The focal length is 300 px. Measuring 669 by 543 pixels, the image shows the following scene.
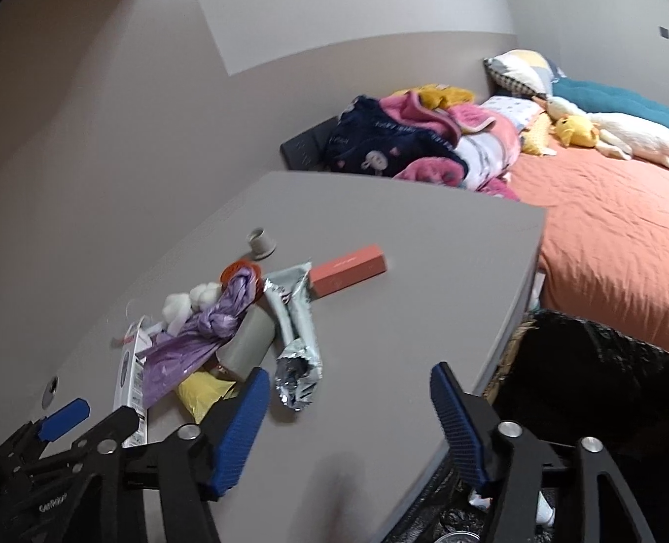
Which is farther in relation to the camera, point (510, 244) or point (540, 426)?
point (540, 426)

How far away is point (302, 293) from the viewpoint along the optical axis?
0.844ft

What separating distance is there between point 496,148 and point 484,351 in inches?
27.37

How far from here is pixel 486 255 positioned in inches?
9.55

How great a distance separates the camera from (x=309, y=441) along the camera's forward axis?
17.2 centimetres

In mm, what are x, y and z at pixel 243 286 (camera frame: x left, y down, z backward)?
(71, 11, -229)

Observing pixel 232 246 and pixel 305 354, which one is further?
pixel 232 246

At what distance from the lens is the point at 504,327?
0.619 ft

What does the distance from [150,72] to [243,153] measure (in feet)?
0.813

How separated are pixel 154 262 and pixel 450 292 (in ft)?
1.533

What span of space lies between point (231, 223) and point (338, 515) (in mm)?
420

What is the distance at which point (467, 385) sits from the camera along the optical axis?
0.552 feet

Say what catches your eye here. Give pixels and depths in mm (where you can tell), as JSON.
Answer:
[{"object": "black-lined trash bin", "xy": [620, 406]}, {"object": "silver foil wrapper", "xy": [294, 357], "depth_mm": 180}]

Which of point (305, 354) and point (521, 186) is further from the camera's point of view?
point (521, 186)

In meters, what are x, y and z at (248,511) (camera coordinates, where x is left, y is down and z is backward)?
(0.058, 0.151, -0.142)

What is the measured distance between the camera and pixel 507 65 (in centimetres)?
115.5

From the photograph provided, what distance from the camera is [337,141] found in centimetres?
60.0

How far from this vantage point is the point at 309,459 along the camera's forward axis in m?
0.163
